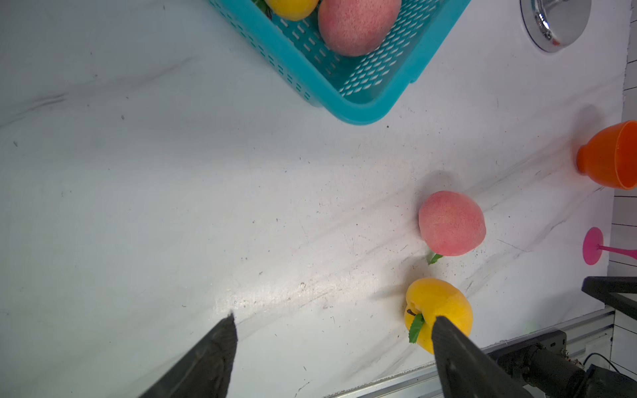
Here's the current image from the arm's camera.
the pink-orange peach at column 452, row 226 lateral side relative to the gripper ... right
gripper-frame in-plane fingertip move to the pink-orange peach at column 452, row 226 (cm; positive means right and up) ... 13.9, -5.1
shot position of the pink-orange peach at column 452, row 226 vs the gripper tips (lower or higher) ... higher
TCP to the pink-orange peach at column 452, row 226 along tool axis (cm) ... 15.2
